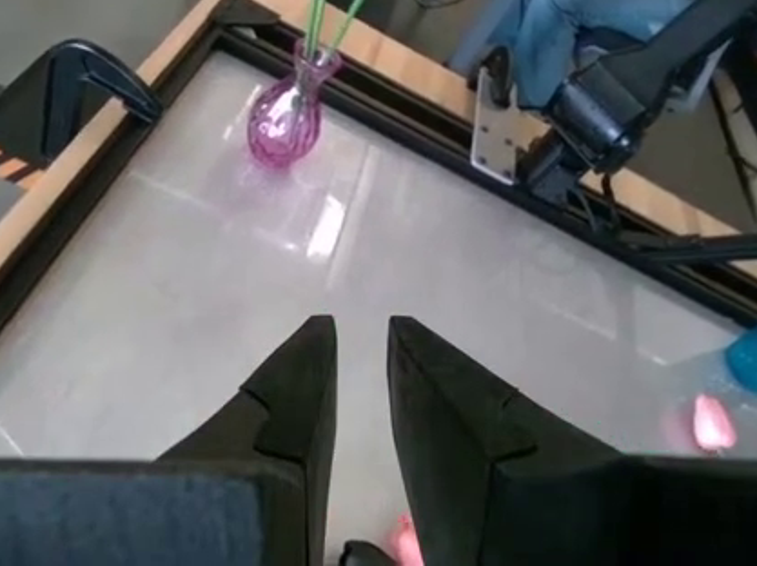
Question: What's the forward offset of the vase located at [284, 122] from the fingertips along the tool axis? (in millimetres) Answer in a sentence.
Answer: To be level with the vase located at [284, 122], the gripper must still advance 382 mm.

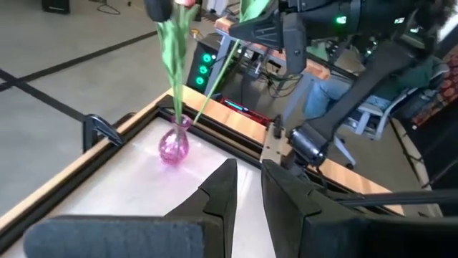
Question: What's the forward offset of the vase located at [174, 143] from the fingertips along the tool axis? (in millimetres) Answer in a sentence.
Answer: To be level with the vase located at [174, 143], the gripper must still advance 325 mm.

